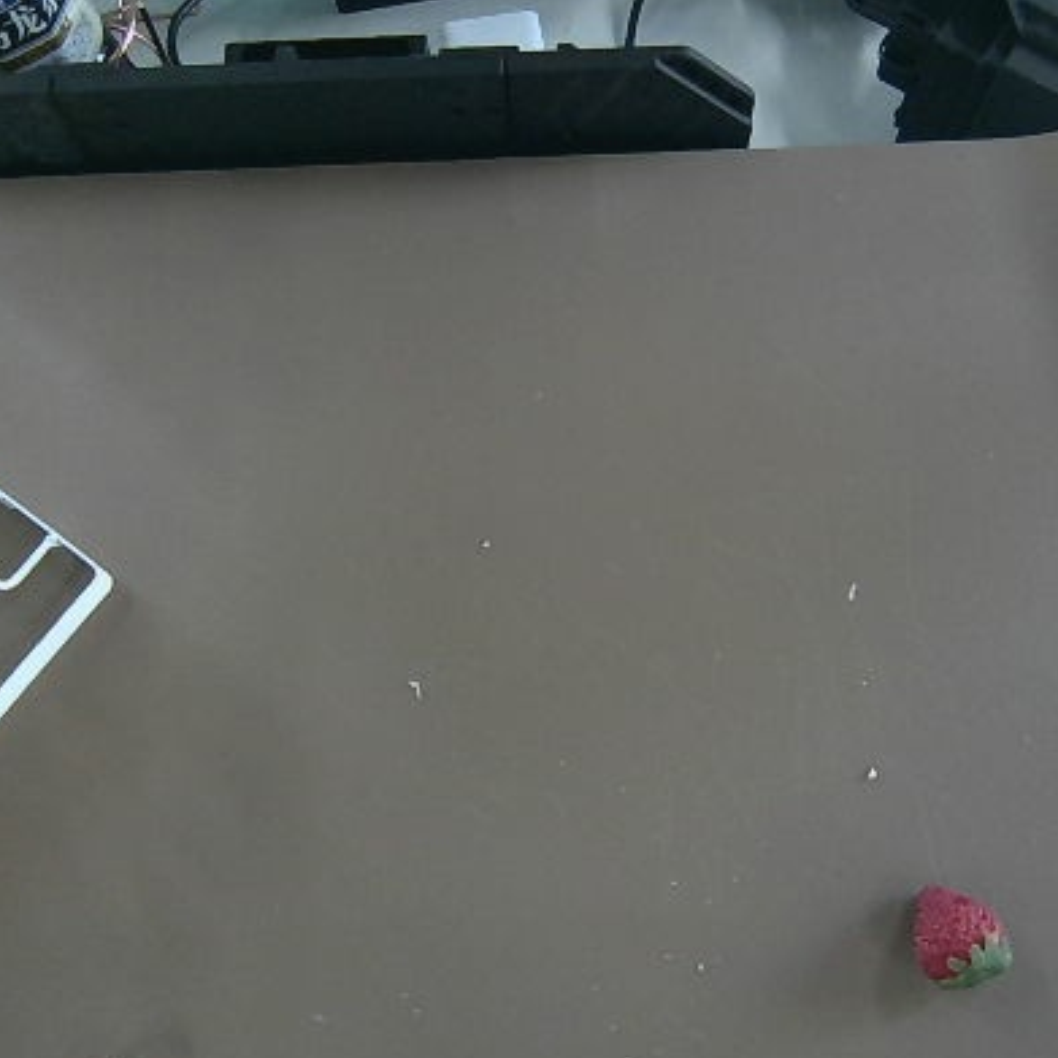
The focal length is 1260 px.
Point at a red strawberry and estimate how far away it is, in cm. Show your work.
Location: (956, 929)
Endpoints: (913, 936), (1007, 936)
Size in pixels = 1007 - 913 = 94 px
True size: about 3.2 cm
Distance = focal length * true size / size in pixels = 1260 * 3.2 / 94 = 42.9 cm
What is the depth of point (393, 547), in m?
0.51
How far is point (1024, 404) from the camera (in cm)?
52.3
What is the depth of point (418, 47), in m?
0.62
